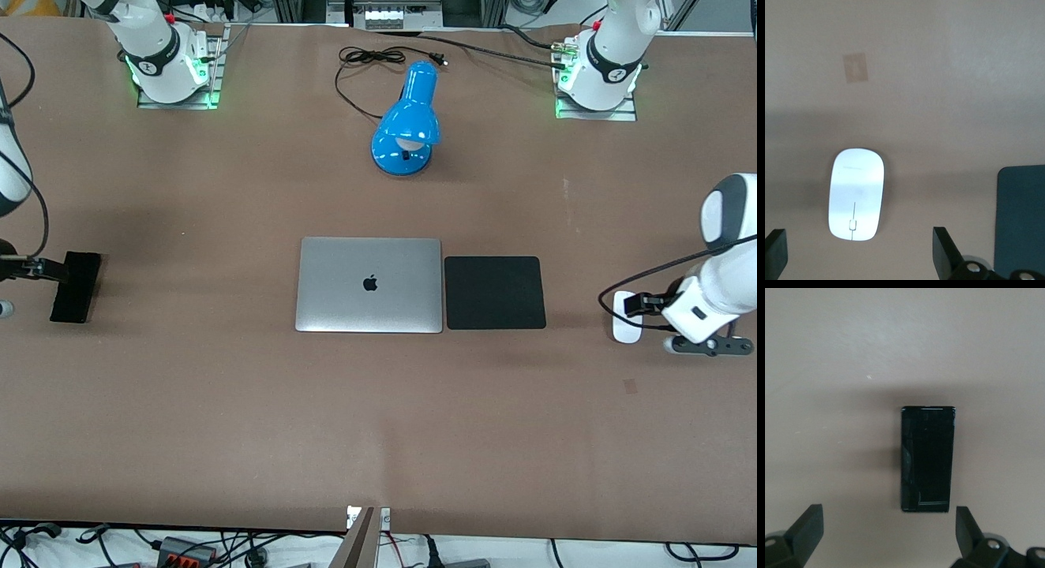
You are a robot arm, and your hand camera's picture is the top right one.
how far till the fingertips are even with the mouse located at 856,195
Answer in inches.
Still 4.7 inches.
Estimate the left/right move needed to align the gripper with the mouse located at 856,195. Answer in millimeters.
13 millimeters left or so.
